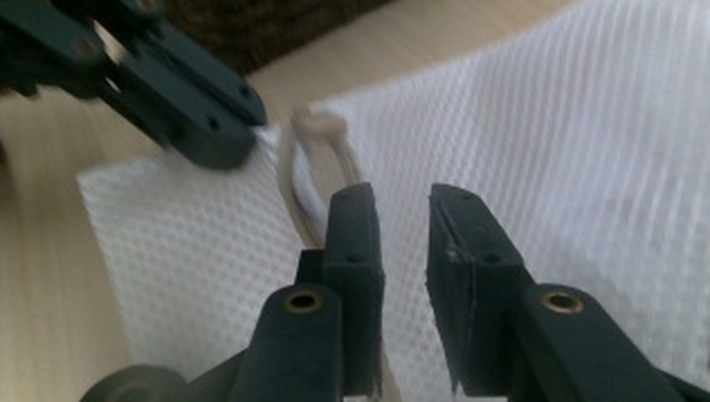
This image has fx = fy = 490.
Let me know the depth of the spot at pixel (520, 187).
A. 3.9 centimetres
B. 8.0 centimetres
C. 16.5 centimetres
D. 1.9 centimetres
C. 16.5 centimetres
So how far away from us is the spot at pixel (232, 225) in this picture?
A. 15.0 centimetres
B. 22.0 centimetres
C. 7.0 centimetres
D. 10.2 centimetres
A. 15.0 centimetres
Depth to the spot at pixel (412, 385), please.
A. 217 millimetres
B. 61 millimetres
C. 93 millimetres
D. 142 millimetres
D. 142 millimetres
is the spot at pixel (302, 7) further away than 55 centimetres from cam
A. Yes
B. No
B. No
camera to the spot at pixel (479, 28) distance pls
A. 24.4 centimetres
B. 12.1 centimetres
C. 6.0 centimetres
A. 24.4 centimetres
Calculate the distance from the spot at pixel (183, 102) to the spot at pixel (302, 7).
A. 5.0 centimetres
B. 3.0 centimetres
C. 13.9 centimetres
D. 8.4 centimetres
C. 13.9 centimetres
